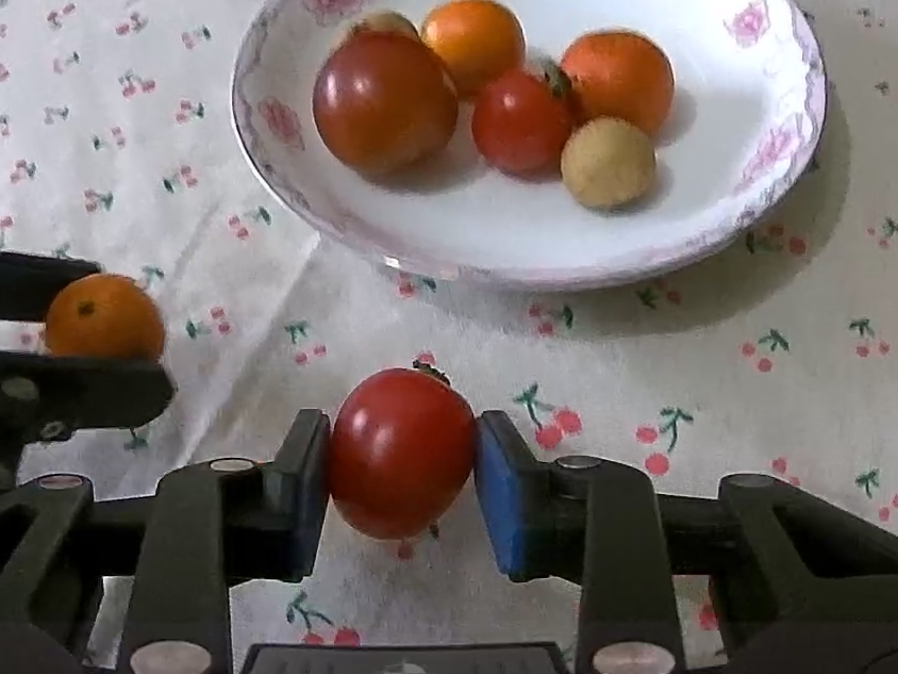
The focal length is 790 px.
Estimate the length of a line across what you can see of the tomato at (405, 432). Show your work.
True size ≈ 3.3 cm
Edges: (387, 541), (416, 367)
Size in pixels = √((416 - 387)² + (541 - 367)²) = 176 px
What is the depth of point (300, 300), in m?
0.227
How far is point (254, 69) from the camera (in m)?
0.247
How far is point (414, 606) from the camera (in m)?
0.168
